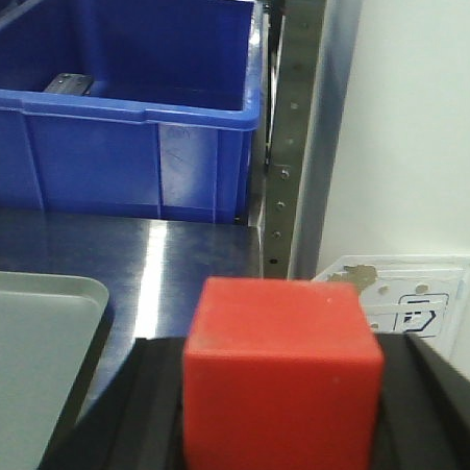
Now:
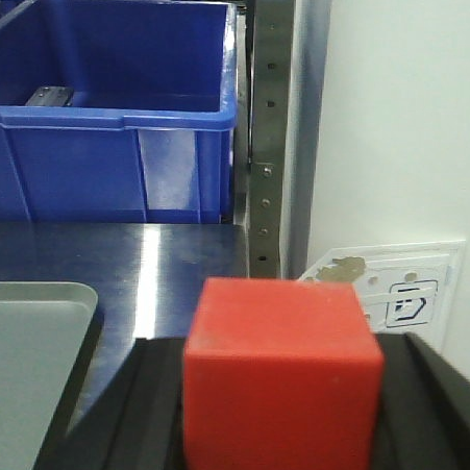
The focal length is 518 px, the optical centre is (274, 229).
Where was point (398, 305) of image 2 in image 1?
[407, 317]
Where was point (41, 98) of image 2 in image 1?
[60, 85]
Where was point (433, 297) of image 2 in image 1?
[442, 310]
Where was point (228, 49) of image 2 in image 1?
[254, 47]
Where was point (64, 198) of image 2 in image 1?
[78, 189]
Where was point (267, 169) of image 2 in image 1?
[284, 171]
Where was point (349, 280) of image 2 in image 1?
[359, 289]
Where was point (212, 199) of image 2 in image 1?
[228, 199]
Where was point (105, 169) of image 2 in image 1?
[123, 162]
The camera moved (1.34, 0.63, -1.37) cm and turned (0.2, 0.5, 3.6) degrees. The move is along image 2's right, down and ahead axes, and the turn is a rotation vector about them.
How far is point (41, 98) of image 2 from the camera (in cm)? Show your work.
Match in image 1: (60, 85)
Lens distortion: small
Without the rotation = (60, 85) rotated by (-0.2, -0.5, -3.6) degrees = (46, 100)
Disparity in x = 46 - 41 = 5 px, too small to triangulate
Depth by eye ≈ 82.6 cm
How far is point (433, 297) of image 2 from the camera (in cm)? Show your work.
Match in image 1: (442, 310)
Lens distortion: small
Without the rotation = (442, 310) rotated by (-0.2, -0.5, -3.6) degrees = (442, 301)
Disparity in x = 442 - 433 = 9 px, too small to triangulate
Depth by eye ≈ 97.7 cm
